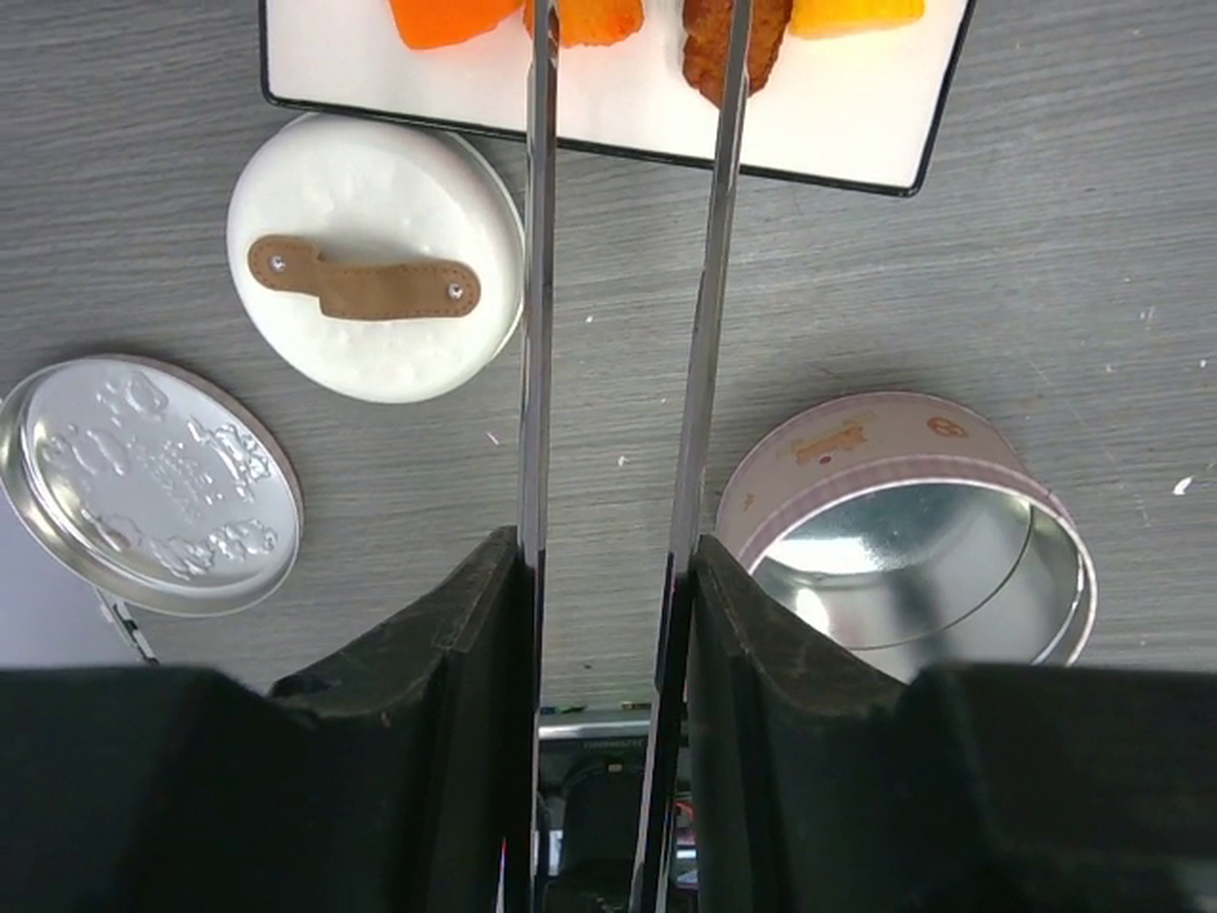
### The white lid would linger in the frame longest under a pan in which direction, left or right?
Left

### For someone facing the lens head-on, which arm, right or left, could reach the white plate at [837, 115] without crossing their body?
Left

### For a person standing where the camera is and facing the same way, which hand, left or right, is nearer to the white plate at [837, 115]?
Right

